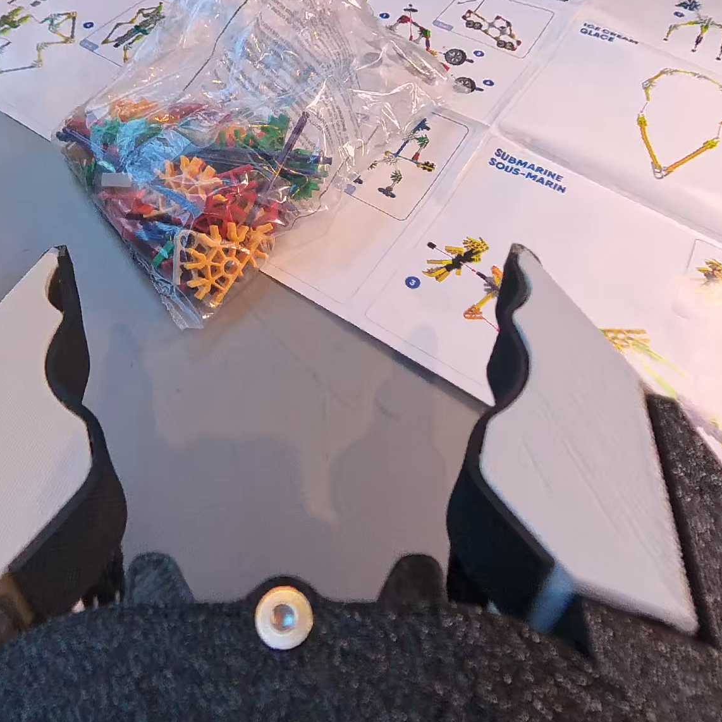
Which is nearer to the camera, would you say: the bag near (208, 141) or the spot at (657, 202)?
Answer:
The bag near (208, 141), I think.
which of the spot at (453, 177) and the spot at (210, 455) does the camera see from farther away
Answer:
Probably the spot at (453, 177).
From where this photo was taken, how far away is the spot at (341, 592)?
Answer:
Somewhere near 18.4 cm.
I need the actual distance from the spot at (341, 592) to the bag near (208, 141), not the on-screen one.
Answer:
Close to 18.3 cm.
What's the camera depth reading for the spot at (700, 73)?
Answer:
It's about 32.6 cm away.
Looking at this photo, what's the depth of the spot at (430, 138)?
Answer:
The depth is 27.9 cm.
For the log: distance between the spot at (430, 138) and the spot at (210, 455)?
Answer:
Approximately 20.6 cm.
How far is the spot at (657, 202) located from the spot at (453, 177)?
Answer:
Looks like 10.2 cm.
